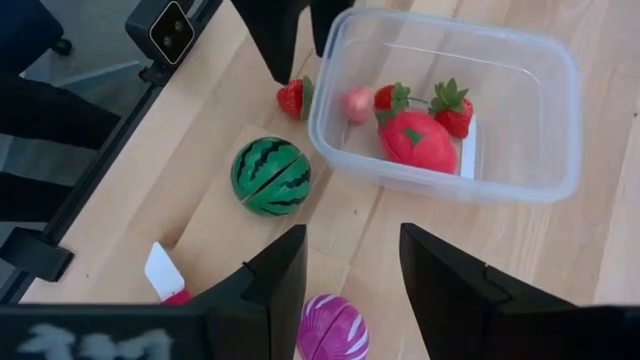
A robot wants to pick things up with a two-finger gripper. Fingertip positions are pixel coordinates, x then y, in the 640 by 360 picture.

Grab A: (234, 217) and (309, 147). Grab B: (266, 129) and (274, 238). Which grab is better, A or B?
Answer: B

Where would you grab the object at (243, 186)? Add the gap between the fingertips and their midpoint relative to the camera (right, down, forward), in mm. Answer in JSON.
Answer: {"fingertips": [[270, 233], [274, 133]], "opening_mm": 81, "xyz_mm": [-38, 0, 256]}

